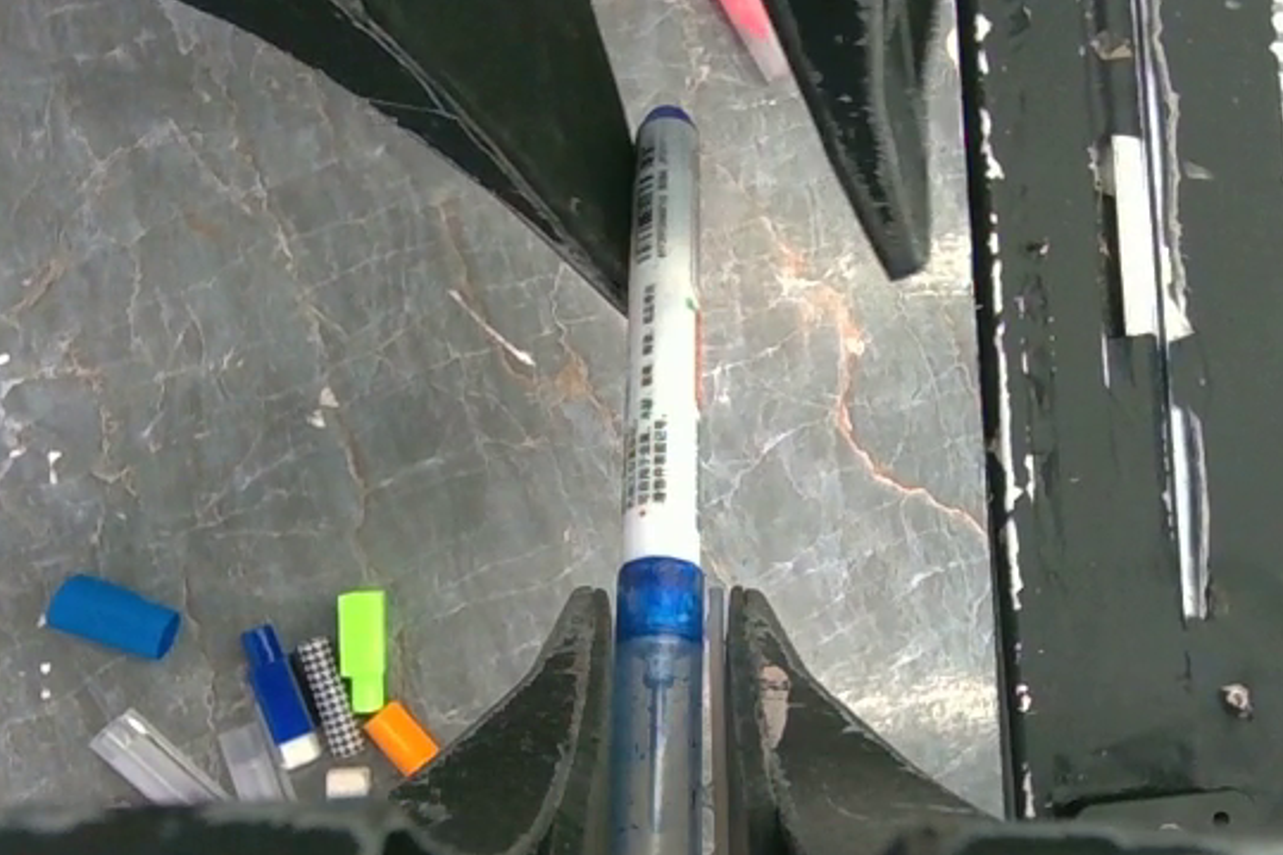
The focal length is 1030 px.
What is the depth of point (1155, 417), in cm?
35.2
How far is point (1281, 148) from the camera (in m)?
0.361
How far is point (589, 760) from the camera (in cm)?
8.9
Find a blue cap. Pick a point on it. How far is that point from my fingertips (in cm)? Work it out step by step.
Where the fingertips would meet: at (676, 613), depth ~ 14.9 cm
Blue cap: at (96, 610), depth ~ 28.4 cm
Ahead = object depth - fingertip depth = 28.4 - 14.9 = 13.5 cm
Right of the fingertips ~ -16.3 cm
Down from the fingertips ~ 1.7 cm
Straight-line distance = sqrt(ahead**2 + right**2 + down**2) = sqrt(13.5**2 + (-16.3)**2 + 1.7**2) = 21.2 cm
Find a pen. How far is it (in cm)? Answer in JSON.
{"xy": [655, 660], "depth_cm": 12.9}
